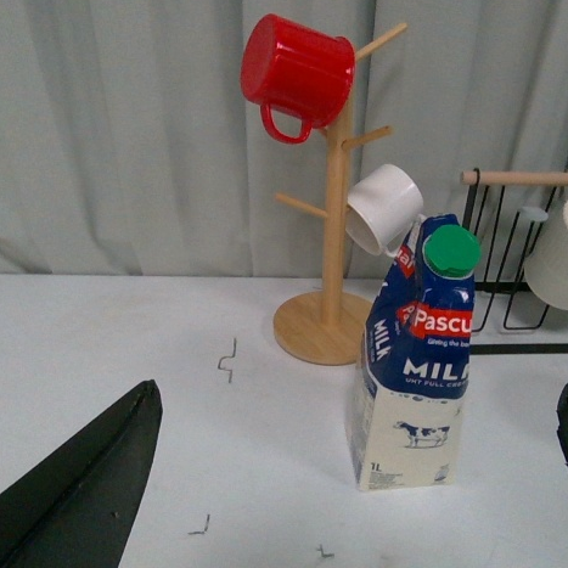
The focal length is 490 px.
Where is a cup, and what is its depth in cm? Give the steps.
Pixel: (297, 68)
Edge pixels: (275, 138), (311, 29)
Span in pixels = sqrt((311 - 275)^2 + (138 - 29)^2) = 115 px
Actual span: about 8.4 cm
Depth = focal length * actual span / span in pixels = 490 * 8.4 / 115 = 35.8 cm
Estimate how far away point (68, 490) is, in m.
0.07
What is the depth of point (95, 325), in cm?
54.5
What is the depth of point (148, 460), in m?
0.10
